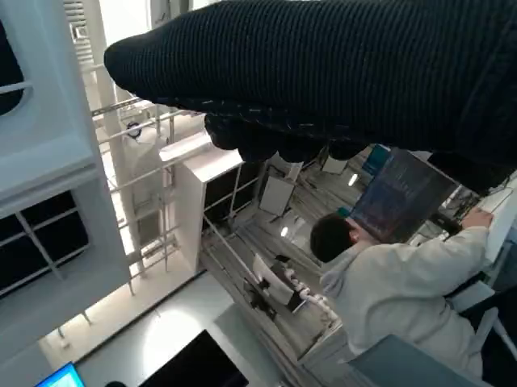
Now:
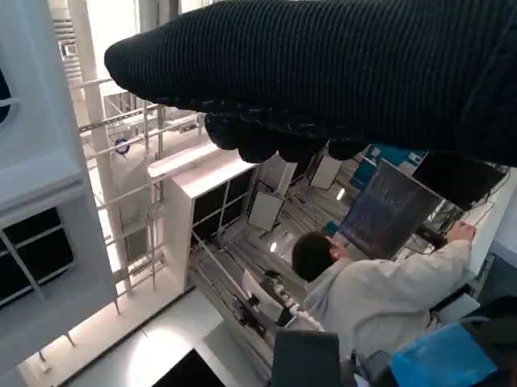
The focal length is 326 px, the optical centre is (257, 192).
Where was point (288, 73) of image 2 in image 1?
on the gripper
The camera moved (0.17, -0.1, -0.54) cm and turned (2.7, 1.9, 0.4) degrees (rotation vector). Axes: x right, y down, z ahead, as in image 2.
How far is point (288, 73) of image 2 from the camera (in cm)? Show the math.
Match in image 1: it moves with the camera, so can't triangulate
Depth ≈ 6.1 cm
